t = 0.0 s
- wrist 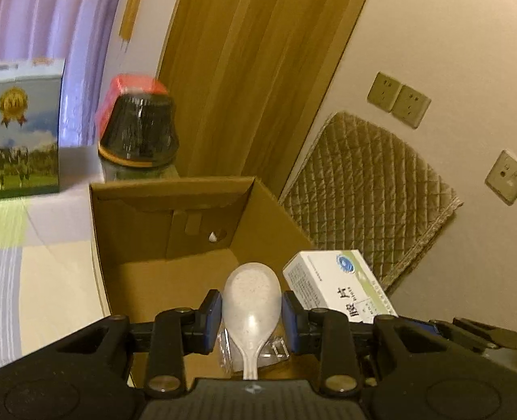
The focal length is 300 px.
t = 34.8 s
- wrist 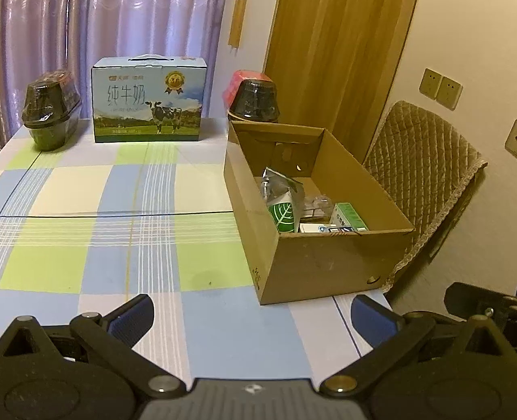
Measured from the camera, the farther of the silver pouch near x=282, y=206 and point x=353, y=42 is point x=353, y=42.
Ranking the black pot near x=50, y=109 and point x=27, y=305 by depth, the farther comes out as the black pot near x=50, y=109.
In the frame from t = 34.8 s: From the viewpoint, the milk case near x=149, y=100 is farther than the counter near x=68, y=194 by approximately 5 inches.
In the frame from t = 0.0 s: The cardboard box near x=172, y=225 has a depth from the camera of 14 inches.
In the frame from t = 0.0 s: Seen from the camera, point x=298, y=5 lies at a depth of 24 inches.
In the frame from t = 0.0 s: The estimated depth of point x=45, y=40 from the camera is 34 inches.
